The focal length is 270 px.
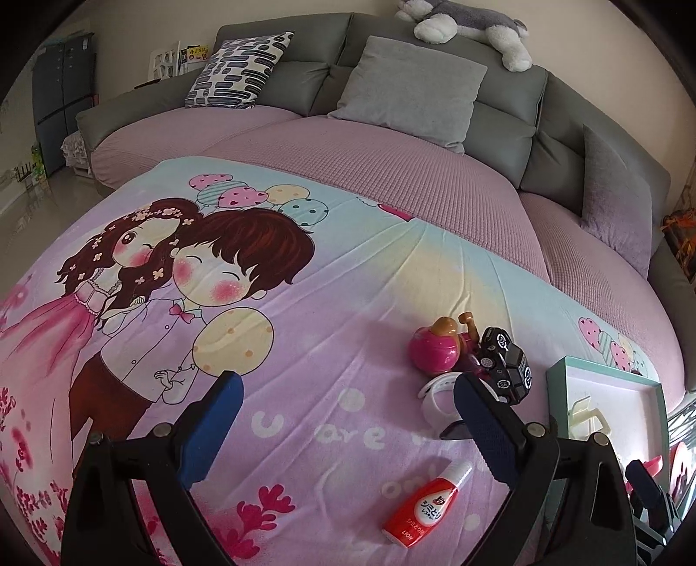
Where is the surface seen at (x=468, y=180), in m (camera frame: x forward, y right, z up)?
(0.494, 0.263, 0.257)

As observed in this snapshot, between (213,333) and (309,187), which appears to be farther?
(309,187)

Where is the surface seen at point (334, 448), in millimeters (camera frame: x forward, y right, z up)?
(155, -8, -96)

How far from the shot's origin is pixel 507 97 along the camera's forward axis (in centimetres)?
59.1

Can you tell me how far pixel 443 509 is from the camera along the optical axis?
0.398ft

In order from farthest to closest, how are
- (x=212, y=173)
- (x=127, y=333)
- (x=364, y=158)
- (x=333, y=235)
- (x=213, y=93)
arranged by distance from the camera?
(x=213, y=93), (x=364, y=158), (x=212, y=173), (x=333, y=235), (x=127, y=333)

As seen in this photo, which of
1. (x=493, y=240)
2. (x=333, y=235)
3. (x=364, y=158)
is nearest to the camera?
(x=333, y=235)

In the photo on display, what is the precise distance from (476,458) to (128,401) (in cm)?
26.3

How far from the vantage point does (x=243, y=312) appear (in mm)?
209

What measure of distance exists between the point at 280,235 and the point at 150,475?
25.3 centimetres

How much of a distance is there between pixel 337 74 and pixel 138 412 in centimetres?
109.4

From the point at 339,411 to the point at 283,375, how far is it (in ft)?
0.156

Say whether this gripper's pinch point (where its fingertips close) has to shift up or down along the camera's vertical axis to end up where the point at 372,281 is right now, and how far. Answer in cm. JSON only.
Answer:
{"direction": "up", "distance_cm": 5.2}

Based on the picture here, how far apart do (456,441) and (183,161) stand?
0.563m

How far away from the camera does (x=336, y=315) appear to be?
8.63 inches

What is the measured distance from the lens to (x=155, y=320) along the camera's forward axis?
0.188 metres

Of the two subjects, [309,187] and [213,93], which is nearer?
[309,187]

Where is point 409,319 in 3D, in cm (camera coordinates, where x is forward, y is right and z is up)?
(22.9, 5.5, -1.7)

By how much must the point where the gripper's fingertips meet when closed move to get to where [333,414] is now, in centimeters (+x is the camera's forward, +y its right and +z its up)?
(3.9, -0.9, -4.3)

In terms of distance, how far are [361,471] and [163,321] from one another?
0.194 meters

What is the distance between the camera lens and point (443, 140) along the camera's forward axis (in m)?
0.611

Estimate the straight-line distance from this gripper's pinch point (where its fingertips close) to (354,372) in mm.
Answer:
64

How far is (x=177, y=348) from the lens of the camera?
0.585ft

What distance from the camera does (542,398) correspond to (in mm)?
192

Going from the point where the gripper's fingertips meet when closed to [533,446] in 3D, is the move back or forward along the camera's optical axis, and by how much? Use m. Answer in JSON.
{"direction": "back", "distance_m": 0.074}

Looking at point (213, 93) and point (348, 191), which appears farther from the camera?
point (213, 93)

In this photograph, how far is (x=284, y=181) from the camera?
353 mm
